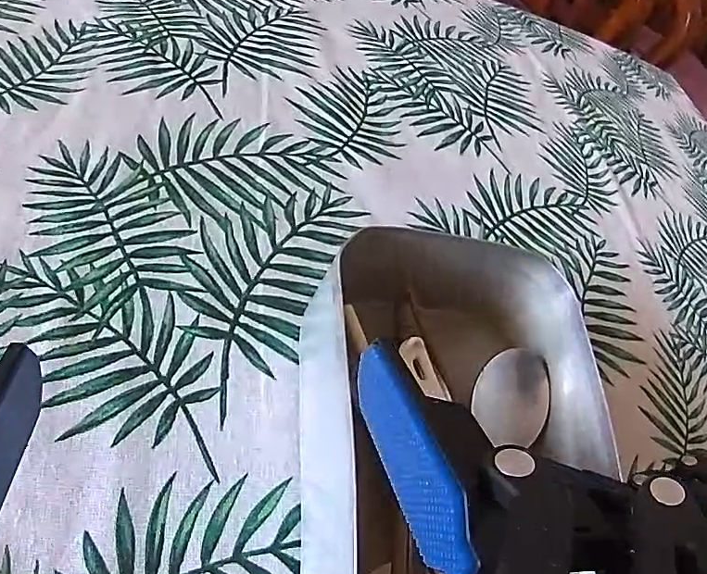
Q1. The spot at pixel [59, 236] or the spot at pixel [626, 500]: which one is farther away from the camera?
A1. the spot at pixel [59, 236]

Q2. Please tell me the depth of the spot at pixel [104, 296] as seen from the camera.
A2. about 0.228 meters

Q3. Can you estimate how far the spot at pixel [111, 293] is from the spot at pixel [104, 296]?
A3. about 0.004 meters

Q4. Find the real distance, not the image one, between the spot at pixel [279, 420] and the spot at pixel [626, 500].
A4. about 0.160 meters

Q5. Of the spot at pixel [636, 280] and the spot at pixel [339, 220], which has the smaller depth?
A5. the spot at pixel [339, 220]

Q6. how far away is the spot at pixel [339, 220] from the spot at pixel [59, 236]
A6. about 0.145 meters

